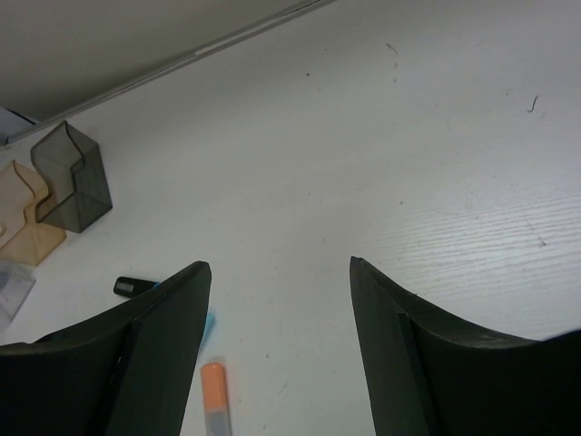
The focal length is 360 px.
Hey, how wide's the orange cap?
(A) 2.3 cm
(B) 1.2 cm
A
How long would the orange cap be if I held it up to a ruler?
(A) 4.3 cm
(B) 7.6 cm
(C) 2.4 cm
A
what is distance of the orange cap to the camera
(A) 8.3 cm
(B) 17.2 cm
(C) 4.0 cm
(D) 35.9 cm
D
